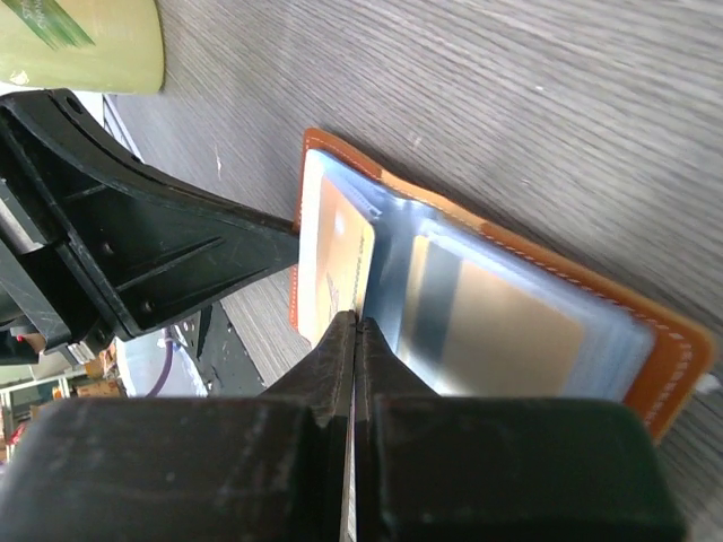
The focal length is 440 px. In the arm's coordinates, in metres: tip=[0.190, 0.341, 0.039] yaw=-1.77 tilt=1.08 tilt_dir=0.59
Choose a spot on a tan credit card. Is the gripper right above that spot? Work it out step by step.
Tan credit card: pixel (345, 243)
Going straight down, the gripper lands at: (408, 311)
Error right in the picture ~ -0.014 m
Error up in the picture ~ 0.026 m
Picture right, in the arm's axes = (cos(yaw), sin(yaw)) = (cos(-1.77), sin(-1.77)) = (-0.198, -0.980)
Picture up, in the arm's axes = (-sin(yaw), cos(yaw)) = (0.980, -0.198)
Move = error right * picture right + error up * picture up = -0.014 * (-0.198, -0.980) + 0.026 * (0.980, -0.198) = (0.028, 0.009) m
Goal = tip + move = (0.190, 0.341) + (0.028, 0.009) = (0.218, 0.350) m
Length of the move = sqrt(0.028**2 + 0.009**2) = 0.029 m
Lined up (within 0.02 m)? 0.029 >= 0.02, so no
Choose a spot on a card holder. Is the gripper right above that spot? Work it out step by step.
Card holder: pixel (681, 356)
Going straight down, the gripper lands at: (408, 311)
Error right in the picture ~ 0.087 m
Error up in the picture ~ 0.013 m (measured parallel to the ground, though from here the point appears below the landing spot)
Picture right, in the arm's axes = (cos(yaw), sin(yaw)) = (cos(-1.77), sin(-1.77)) = (-0.198, -0.980)
Picture up, in the arm's axes = (-sin(yaw), cos(yaw)) = (0.980, -0.198)
Move = error right * picture right + error up * picture up = 0.087 * (-0.198, -0.980) + 0.013 * (0.980, -0.198) = (-0.004, -0.088) m
Goal = tip + move = (0.190, 0.341) + (-0.004, -0.088) = (0.186, 0.253) m
Length of the move = sqrt((-0.004)**2 + (-0.088)**2) = 0.088 m
Lined up (within 0.02 m)? 0.088 >= 0.02, so no
